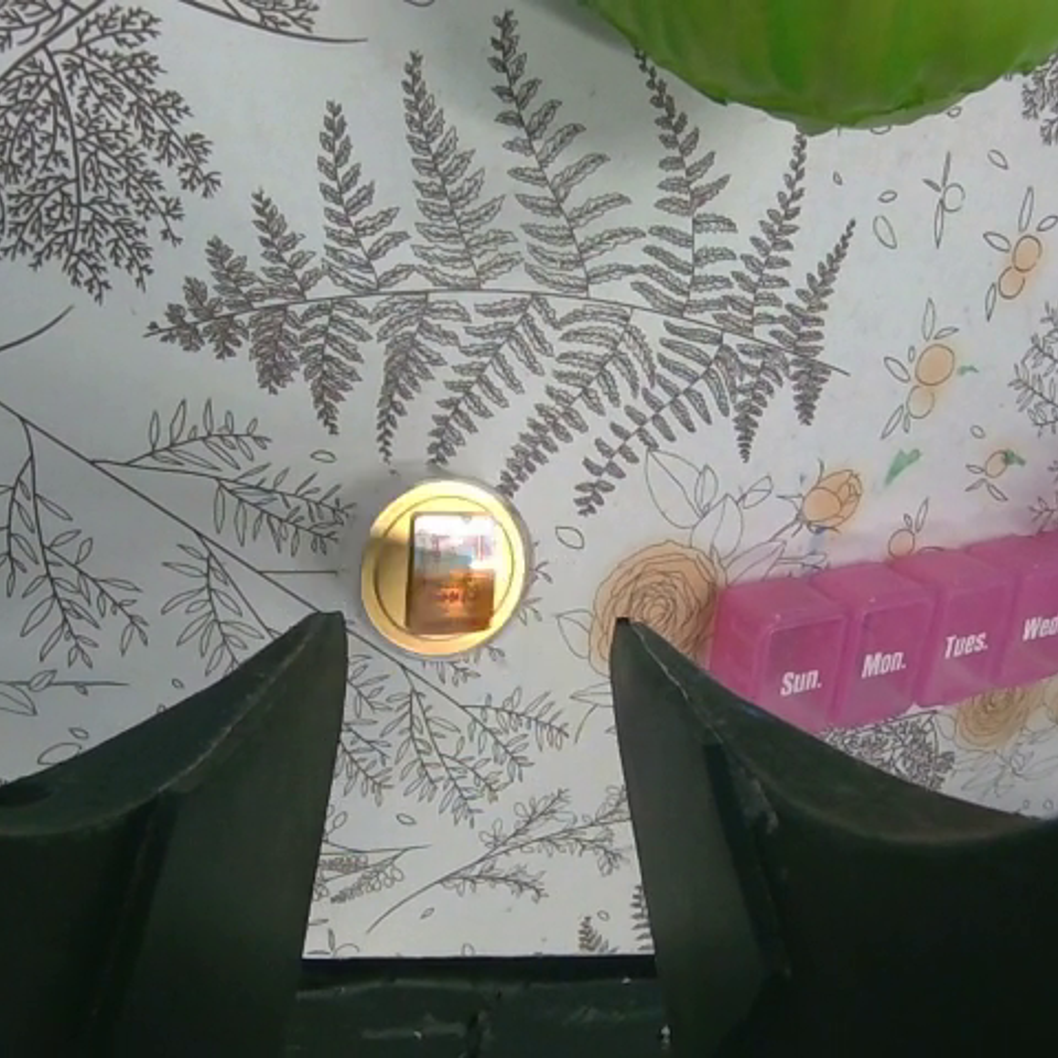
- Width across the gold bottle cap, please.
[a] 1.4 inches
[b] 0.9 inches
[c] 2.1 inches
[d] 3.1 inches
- [a]
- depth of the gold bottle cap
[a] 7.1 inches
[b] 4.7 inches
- [a]
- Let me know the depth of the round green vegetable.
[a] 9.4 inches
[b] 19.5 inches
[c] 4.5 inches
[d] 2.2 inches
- [c]
